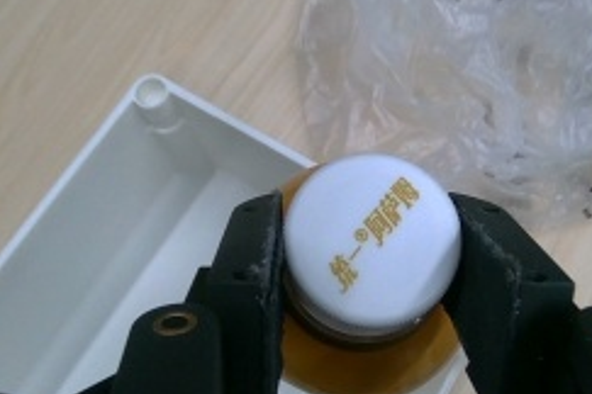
Quick one: depth of the white cap at (371, 222)?
approximately 9.1 centimeters

What's the actual width across the white cap at (371, 222)?
approximately 3.0 centimeters

